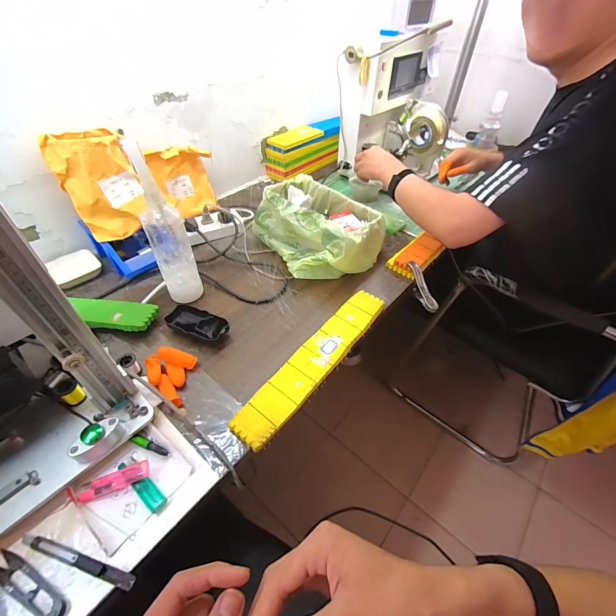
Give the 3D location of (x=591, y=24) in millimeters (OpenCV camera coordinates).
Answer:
(449, -449, 494)

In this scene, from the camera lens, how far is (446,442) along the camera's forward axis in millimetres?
1062

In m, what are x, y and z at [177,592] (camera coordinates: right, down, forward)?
(-0.085, 0.185, 0.203)

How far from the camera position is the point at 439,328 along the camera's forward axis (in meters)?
0.91

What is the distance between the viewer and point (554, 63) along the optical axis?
57.7cm

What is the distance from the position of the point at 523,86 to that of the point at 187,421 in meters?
1.41

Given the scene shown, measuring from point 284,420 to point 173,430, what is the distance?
0.15 m

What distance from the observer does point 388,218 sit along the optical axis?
2.664ft

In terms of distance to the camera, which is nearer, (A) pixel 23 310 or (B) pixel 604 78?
(A) pixel 23 310

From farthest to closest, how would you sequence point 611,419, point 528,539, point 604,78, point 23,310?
point 528,539 > point 611,419 > point 604,78 > point 23,310

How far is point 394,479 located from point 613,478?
0.67 metres

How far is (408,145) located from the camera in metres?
0.83

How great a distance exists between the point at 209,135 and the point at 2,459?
0.74m

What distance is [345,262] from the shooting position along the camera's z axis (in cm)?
61.0

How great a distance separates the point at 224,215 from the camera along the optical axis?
74.6 centimetres

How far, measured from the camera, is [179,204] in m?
0.77

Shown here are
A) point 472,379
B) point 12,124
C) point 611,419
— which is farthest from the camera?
point 472,379

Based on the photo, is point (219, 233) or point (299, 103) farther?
point (299, 103)

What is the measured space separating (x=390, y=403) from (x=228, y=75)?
1.13 metres

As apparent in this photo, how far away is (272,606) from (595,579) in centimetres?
26.1

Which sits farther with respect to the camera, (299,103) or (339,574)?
(299,103)

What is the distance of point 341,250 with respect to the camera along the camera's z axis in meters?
0.60

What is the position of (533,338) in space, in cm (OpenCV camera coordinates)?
(53.2, 7.1, 73.6)
